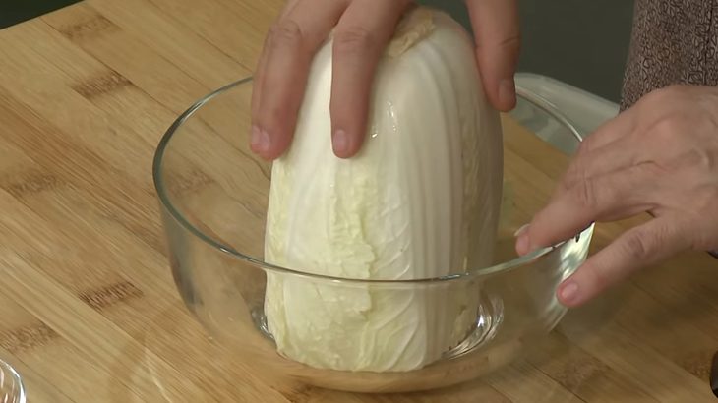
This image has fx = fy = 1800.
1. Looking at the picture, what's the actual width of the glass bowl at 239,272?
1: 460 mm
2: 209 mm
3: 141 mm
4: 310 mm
2
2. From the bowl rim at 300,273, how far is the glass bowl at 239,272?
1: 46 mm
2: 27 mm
1
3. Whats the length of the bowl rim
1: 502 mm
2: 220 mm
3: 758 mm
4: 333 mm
2
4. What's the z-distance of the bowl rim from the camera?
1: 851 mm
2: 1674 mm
1
